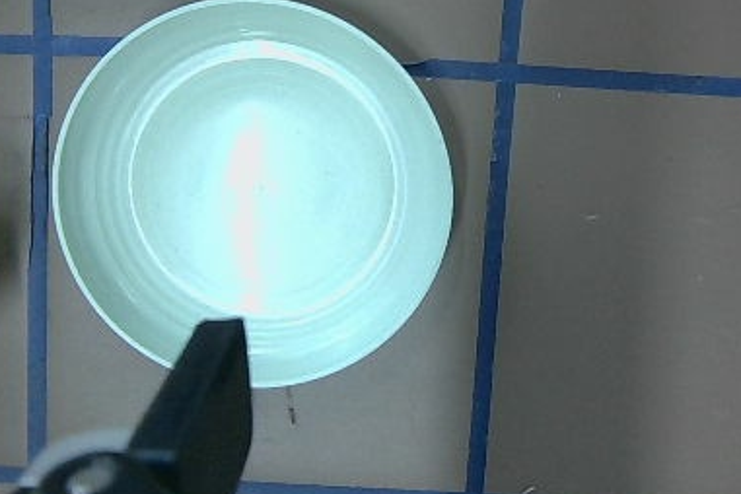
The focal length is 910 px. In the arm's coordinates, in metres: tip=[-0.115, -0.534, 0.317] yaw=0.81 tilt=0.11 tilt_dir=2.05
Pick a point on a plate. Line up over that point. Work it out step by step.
Plate: at (251, 158)
Going straight down, the gripper lands at: (470, 126)
Offset right in the image ≈ -0.114 m
Offset up in the image ≈ -0.013 m
Image right, in the arm's axes = (cos(yaw), sin(yaw)) = (cos(0.81), sin(0.81)) = (0.689, 0.724)
Image up, in the arm's axes = (-sin(yaw), cos(yaw)) = (-0.724, 0.689)
Move = offset right * image right + offset up * image up = -0.114 * (0.689, 0.724) + (-0.013) * (-0.724, 0.689) = (-0.069, -0.091) m
New position = tip + move = (-0.115, -0.534) + (-0.069, -0.091) = (-0.184, -0.625) m
Distance to move = sqrt((-0.069)^2 + (-0.091)^2) = 0.114 m
Lined up before moving (within 0.02 m)? 0.114 >= 0.02, so no
